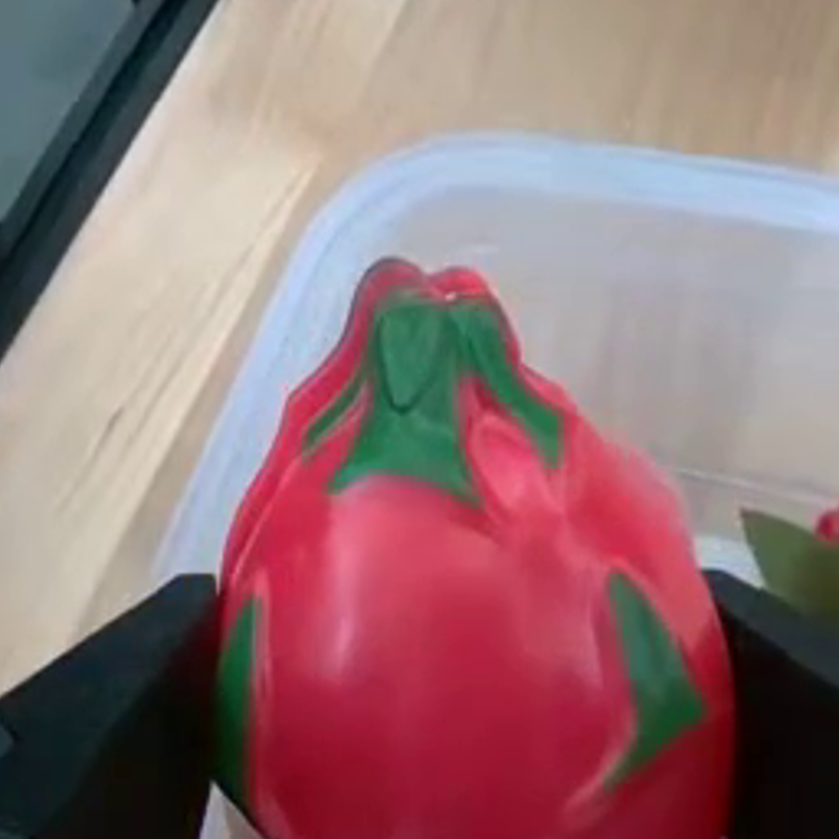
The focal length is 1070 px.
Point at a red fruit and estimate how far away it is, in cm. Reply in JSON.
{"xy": [460, 699], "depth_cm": 7.9}
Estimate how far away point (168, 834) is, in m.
0.08
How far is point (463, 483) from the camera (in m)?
0.08
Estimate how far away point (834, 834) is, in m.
0.08
